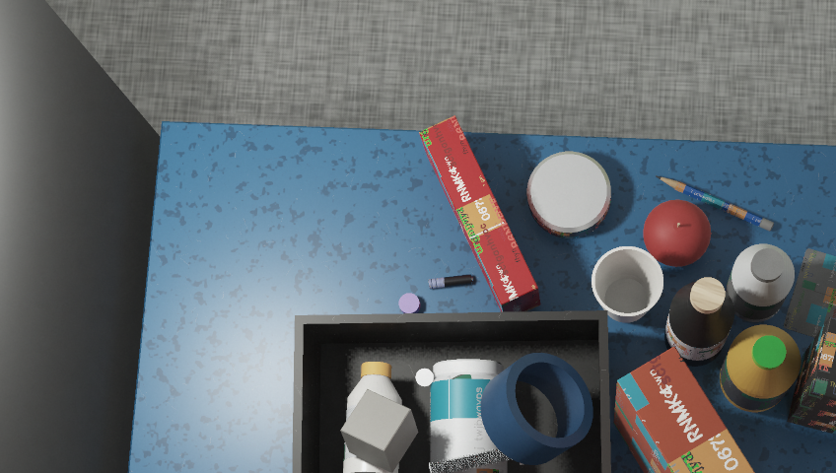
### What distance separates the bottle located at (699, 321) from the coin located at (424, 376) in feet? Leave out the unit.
1.0

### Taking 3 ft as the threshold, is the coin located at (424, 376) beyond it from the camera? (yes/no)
Yes.

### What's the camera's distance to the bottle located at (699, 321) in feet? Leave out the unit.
5.5

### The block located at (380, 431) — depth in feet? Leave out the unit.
5.7

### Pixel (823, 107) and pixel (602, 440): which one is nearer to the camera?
pixel (602, 440)

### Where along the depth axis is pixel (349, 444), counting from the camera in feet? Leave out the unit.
5.8

